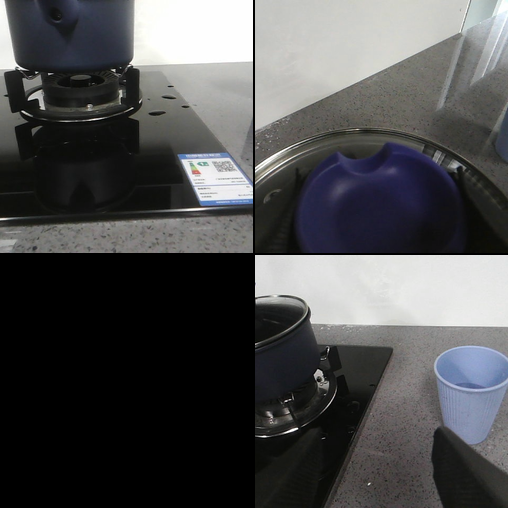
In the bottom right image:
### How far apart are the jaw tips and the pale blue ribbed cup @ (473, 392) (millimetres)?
174 millimetres

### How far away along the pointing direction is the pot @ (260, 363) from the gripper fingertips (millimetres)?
198 millimetres

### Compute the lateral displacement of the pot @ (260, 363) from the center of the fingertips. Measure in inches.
5.7 inches to the left

